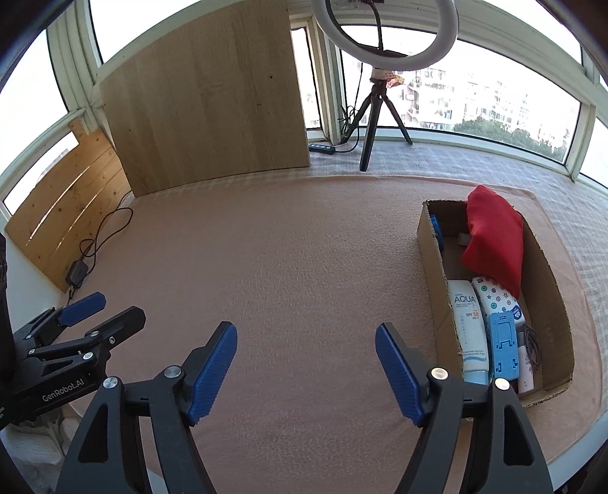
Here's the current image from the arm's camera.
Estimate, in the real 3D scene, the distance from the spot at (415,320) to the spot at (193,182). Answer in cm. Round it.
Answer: About 56 centimeters
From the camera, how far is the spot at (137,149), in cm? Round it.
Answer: About 46 centimeters
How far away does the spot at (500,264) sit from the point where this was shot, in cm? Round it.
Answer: About 20 centimeters
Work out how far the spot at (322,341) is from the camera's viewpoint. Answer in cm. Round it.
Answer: About 25 centimeters
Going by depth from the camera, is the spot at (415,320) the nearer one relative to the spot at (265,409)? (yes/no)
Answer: No
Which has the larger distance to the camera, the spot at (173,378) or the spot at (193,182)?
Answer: The spot at (193,182)
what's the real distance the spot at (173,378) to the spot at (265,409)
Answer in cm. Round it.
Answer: About 18 centimeters
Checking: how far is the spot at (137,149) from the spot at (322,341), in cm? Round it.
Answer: About 64 centimeters
